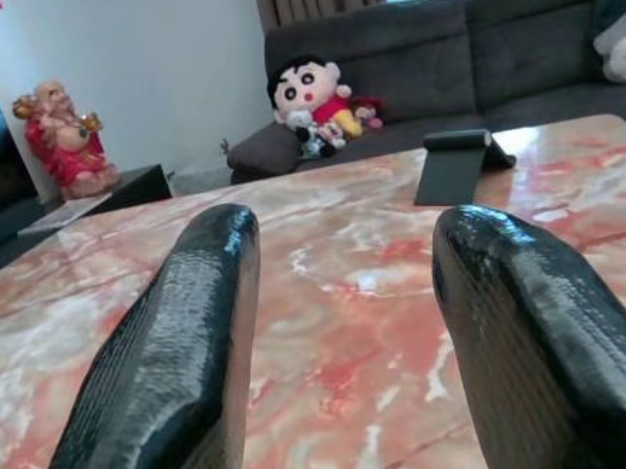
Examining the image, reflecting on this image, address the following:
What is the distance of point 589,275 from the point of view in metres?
0.071

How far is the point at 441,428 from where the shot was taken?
0.315 m

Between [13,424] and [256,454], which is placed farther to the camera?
[13,424]

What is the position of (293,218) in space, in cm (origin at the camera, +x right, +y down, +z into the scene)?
(-2.6, -1.9, 70.4)

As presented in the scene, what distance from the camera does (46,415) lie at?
422mm

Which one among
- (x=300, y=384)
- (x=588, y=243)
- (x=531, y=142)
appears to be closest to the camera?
(x=300, y=384)

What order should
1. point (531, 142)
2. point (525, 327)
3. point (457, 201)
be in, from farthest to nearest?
1. point (531, 142)
2. point (457, 201)
3. point (525, 327)

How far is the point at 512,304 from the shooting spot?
2.77 inches

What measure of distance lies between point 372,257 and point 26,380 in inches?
13.00

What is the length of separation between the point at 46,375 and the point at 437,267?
47.4 centimetres

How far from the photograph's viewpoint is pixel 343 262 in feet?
1.798

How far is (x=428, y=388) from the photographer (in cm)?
34.9

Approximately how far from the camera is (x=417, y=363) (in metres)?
0.375

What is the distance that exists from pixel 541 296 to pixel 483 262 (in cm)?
1.2

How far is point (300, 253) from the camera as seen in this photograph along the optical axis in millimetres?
594

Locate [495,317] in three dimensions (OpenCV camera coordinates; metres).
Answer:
(0.023, 0.011, 0.076)

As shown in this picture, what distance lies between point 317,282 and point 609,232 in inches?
9.41

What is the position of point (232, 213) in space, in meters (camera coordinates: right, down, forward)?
(-0.013, -0.003, 0.088)

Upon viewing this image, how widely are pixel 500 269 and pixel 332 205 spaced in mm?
638

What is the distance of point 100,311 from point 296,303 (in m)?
0.229

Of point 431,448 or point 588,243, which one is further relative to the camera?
point 588,243

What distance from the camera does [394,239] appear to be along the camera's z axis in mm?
568

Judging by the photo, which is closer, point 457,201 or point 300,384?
point 300,384
